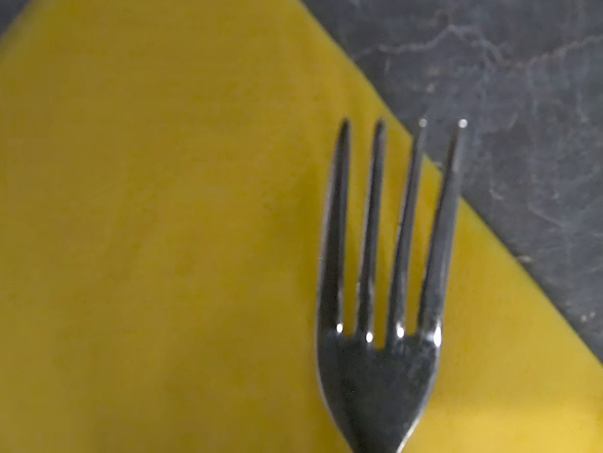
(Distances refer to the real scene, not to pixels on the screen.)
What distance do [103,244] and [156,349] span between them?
0.02m

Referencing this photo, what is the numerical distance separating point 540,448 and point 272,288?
0.08 m

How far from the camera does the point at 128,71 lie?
69mm

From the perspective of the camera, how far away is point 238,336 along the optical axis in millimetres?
78

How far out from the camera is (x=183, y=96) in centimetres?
7.0

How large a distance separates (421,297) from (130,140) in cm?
5.3

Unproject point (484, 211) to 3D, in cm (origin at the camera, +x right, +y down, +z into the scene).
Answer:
(3.6, -0.3, 8.2)

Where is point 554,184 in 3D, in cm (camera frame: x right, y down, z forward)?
(5.1, -0.8, 8.3)

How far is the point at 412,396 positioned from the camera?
80 millimetres

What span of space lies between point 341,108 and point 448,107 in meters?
0.02

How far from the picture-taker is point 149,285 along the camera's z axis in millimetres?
75

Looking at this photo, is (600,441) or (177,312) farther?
(600,441)

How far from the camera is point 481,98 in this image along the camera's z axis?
77 mm

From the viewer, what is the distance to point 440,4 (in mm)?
73

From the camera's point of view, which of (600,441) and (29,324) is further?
(600,441)

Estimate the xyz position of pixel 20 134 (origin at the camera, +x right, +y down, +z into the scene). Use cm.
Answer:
(-3.8, -1.1, 6.9)

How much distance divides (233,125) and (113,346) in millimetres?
39

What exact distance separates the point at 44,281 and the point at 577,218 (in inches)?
3.84

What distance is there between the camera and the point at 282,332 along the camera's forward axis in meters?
0.08

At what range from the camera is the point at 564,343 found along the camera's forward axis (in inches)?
3.57
